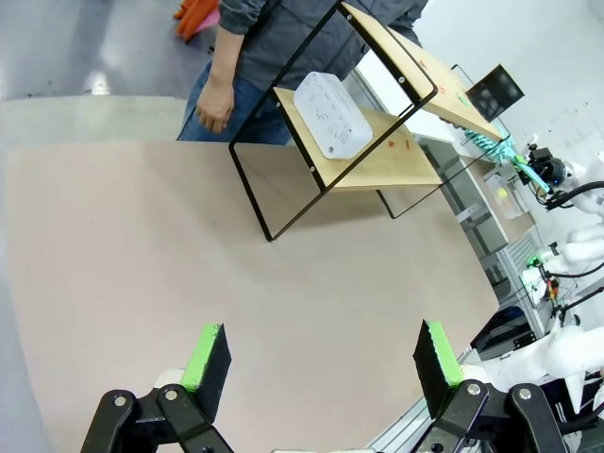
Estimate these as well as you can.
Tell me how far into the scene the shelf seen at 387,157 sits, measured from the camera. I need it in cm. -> 63.2 centimeters
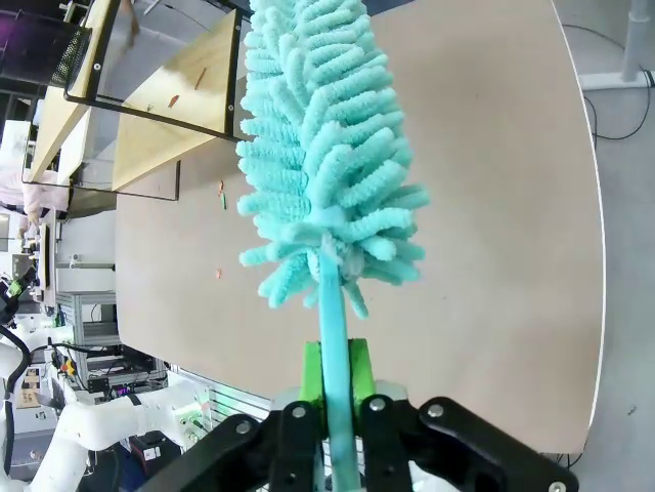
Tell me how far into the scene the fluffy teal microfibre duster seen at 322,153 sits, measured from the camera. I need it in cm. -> 13.2 centimeters
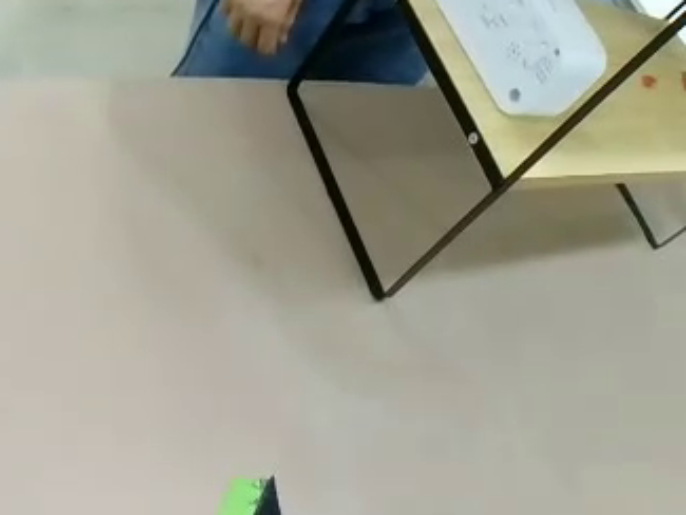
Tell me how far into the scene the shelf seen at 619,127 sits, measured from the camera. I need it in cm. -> 57.8 centimeters
